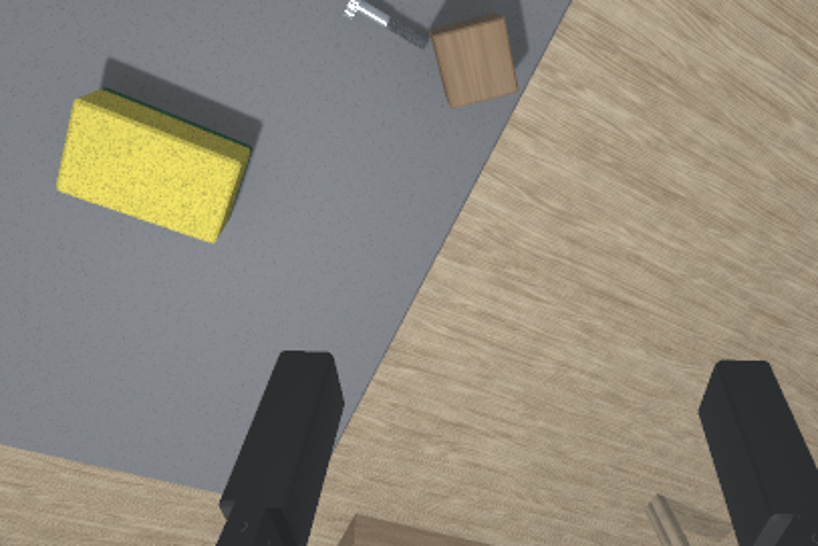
In which direction and by how much should the end effector translate sideways to align with the cube at pixel (474, 59), in millimeters? 22 mm left
left/right distance from the fingertips to the bolt
[millimeters] 79 mm left
Does the end effector have to travel left to line up with the sponge at pixel (152, 164)? yes
Determine how far the end effector tips are from point (47, 41). [millimeters] ~399 mm
Measure the gap from the fingertips to point (250, 33). [millimeters] ~350 mm
